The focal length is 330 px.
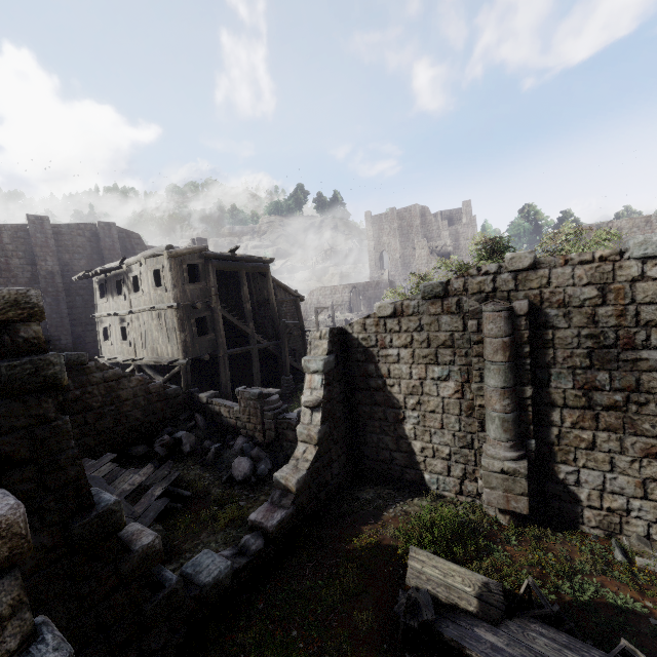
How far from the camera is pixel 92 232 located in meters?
26.8

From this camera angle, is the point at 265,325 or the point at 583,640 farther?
the point at 265,325

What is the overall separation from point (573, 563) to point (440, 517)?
9.00ft

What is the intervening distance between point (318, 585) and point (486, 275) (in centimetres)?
812

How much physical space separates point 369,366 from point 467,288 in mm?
3793

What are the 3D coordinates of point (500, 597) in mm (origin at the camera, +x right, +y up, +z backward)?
(3000, -4701, -5730)

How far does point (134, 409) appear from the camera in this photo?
1412 cm

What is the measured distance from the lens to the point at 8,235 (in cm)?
2341

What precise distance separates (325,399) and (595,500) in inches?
274

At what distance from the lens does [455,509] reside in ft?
29.6

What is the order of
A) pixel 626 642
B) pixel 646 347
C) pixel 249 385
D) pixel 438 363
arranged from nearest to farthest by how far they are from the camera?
pixel 626 642 → pixel 646 347 → pixel 438 363 → pixel 249 385

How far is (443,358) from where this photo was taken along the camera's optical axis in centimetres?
922

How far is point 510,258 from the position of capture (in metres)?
7.95

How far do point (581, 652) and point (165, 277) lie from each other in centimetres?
1831

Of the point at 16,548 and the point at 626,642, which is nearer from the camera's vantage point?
the point at 16,548

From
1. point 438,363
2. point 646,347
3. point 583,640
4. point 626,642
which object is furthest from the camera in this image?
point 438,363

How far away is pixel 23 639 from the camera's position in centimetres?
231

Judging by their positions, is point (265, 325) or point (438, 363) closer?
point (438, 363)

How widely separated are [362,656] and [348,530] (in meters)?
3.17

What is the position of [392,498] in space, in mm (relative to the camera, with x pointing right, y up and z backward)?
(1926, -5099, -9859)

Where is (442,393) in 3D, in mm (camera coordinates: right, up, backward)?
(3261, -1857, -9359)

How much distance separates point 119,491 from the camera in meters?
10.1

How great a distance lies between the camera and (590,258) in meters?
7.19
